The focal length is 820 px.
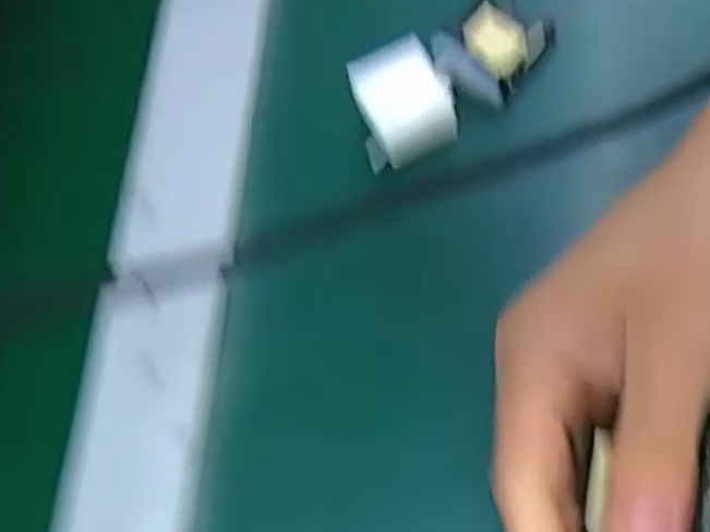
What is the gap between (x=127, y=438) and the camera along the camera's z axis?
1.215 ft

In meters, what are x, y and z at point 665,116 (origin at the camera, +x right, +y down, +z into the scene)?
(0.100, -0.049, 0.253)

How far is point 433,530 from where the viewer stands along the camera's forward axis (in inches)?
14.13

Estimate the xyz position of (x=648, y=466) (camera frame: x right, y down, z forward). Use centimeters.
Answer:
(7.1, 4.9, 18.8)

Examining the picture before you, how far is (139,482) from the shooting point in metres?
0.368

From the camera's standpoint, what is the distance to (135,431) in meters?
0.371

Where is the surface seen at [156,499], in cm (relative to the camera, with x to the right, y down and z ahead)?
(-8.0, 9.8, 36.7)

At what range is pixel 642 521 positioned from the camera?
0.181 m

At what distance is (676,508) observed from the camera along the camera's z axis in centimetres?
18.1

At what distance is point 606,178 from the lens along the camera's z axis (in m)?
0.268

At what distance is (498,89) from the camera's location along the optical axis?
0.359m

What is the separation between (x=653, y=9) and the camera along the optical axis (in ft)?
2.549
